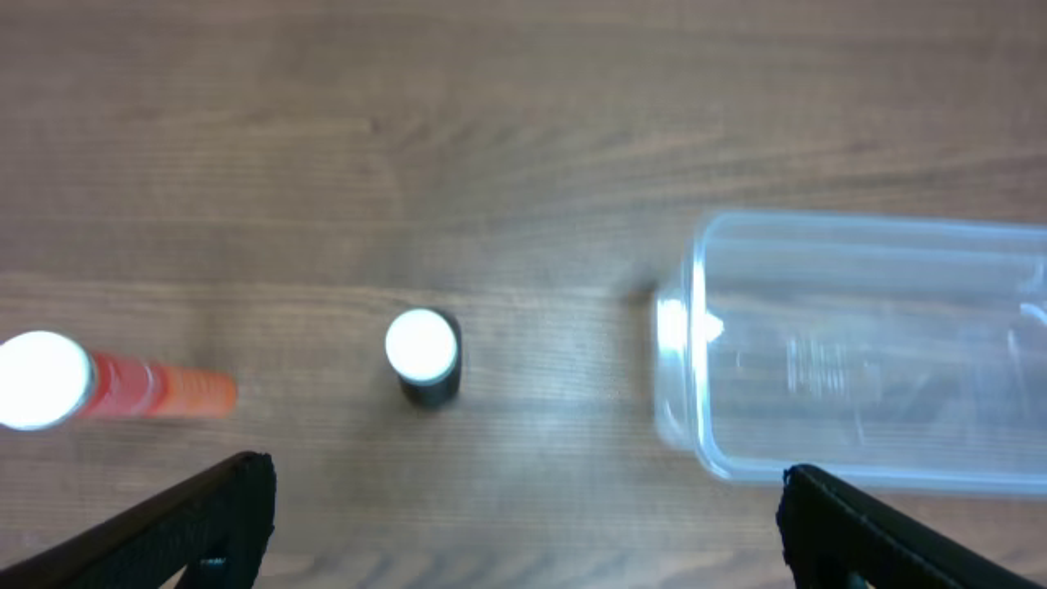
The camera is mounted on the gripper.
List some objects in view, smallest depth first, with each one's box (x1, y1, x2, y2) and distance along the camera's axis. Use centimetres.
- orange bottle with white cap: [0, 332, 237, 430]; 19.3 cm
- black bottle with white cap: [384, 308, 463, 409]; 22.9 cm
- clear plastic container: [654, 211, 1047, 494]; 35.9 cm

